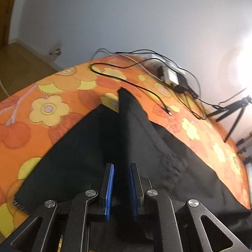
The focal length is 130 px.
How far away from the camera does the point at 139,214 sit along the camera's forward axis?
0.209ft

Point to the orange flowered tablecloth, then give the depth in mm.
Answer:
(15, 119), 145 mm

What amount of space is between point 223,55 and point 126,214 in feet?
1.875

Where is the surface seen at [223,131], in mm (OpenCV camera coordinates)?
(428, 17, 474)

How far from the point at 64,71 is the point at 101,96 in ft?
0.352

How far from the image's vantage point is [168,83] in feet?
1.331

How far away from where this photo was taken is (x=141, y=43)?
0.484 m

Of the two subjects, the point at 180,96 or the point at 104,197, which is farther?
the point at 180,96

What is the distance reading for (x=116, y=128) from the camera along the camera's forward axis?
0.677ft

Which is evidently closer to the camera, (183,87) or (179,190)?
(179,190)

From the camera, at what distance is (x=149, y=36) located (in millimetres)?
453

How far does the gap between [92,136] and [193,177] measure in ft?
0.602

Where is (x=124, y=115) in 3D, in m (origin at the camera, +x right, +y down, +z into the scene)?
(-0.003, -0.015, 0.192)

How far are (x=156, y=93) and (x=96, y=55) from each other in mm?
445

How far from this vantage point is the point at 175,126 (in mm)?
295

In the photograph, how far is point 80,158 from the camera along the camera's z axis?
0.506 ft

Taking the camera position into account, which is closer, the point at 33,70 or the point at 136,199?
the point at 136,199

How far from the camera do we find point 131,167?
116 mm
